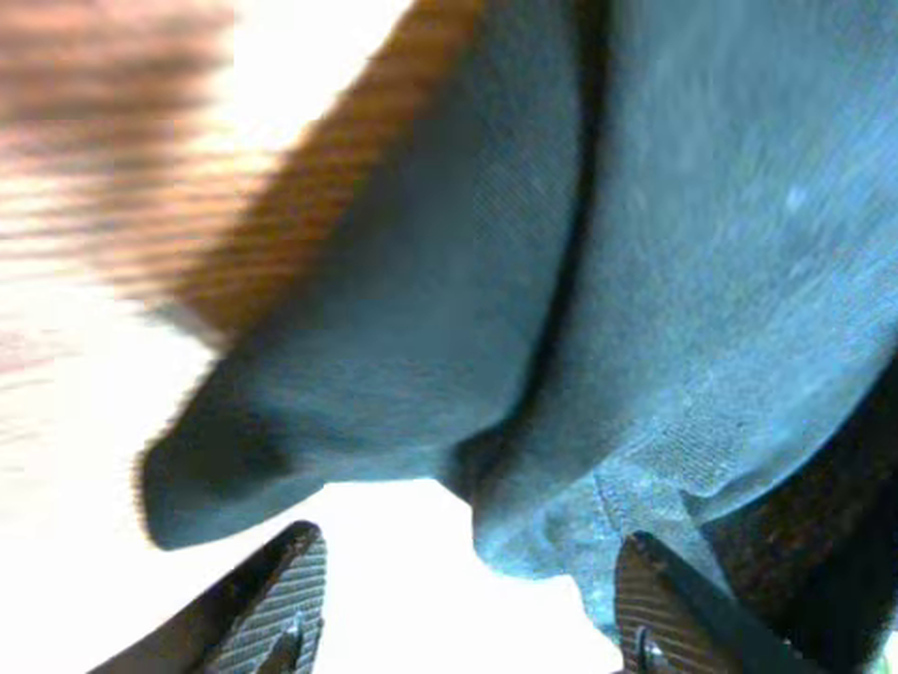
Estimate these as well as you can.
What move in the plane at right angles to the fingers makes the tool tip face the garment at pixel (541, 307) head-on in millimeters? Right: 16 millimeters and up: 15 millimeters
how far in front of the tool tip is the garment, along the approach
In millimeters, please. Approximately 62 millimeters
